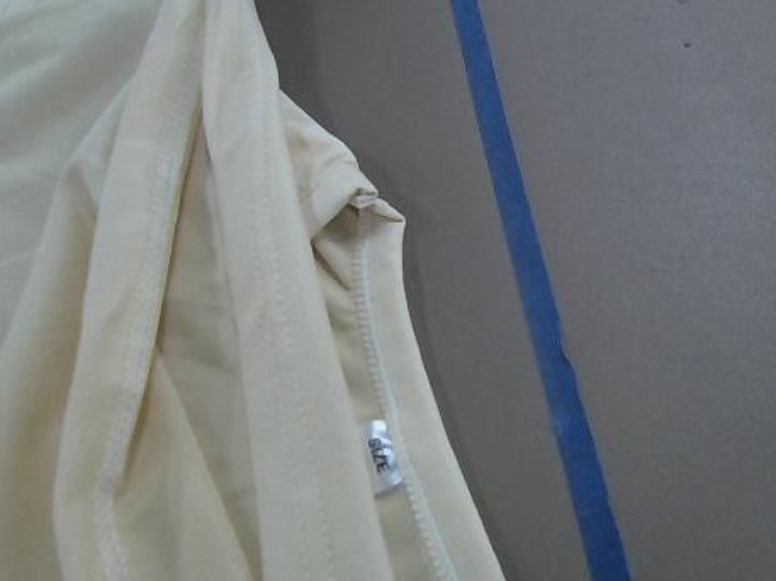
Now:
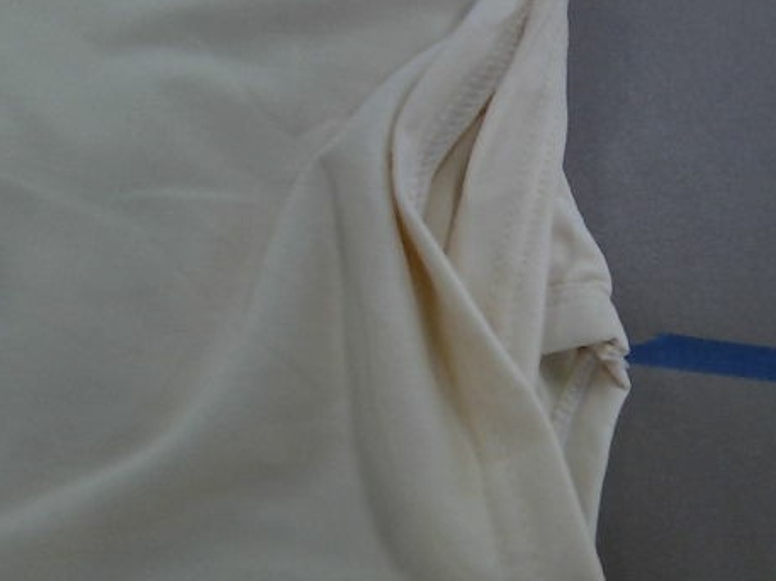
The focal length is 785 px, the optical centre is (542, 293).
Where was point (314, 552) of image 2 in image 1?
out of view
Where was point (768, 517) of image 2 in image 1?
out of view
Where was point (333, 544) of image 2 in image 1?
out of view
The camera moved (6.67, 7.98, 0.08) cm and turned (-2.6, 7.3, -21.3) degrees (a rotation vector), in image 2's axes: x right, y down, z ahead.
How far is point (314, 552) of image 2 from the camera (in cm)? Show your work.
In image 1: out of view, so can't triangulate
Depth ≈ 17.3 cm
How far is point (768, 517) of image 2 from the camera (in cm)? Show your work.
In image 1: out of view, so can't triangulate
Depth ≈ 20.3 cm
